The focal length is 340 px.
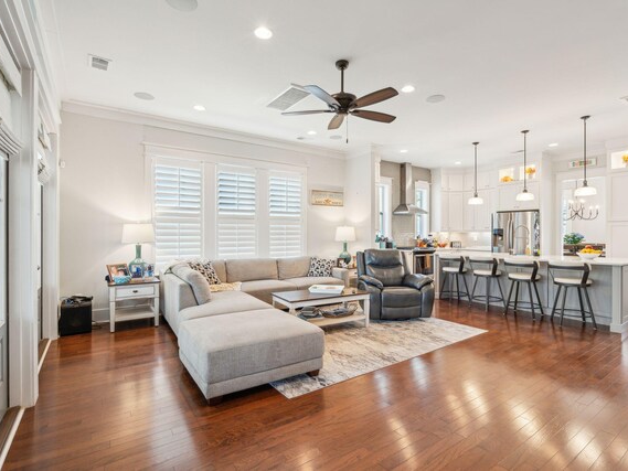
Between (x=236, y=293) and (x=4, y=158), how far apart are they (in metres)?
2.74

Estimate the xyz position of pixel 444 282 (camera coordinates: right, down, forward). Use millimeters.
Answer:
(2591, 943, 6668)

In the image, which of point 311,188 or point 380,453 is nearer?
point 380,453

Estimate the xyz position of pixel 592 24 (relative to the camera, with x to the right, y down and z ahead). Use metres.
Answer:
(2.31, -1.75, 2.76)

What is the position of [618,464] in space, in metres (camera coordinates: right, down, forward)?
(1.74, 1.31, 1.89)

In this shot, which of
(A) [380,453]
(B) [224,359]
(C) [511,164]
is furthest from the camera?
(C) [511,164]

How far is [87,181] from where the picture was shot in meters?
4.87

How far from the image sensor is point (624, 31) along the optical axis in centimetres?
284

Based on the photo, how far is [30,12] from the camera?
2431 millimetres

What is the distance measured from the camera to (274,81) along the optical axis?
13.0 ft

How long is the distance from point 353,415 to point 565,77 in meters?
4.17

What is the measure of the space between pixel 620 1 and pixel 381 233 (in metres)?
5.97

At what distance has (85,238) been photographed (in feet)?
15.9

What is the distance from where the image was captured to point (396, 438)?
2.16m

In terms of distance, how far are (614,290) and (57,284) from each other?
729 cm

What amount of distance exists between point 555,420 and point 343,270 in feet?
13.2

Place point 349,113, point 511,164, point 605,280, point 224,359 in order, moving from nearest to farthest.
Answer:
point 224,359
point 349,113
point 605,280
point 511,164

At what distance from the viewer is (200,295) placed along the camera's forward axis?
4.01m

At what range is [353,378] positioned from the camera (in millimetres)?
3038

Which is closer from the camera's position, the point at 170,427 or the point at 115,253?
the point at 170,427

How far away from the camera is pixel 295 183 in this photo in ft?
22.4

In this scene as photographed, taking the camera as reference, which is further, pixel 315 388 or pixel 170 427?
pixel 315 388

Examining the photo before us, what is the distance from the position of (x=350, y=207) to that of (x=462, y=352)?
14.0 feet
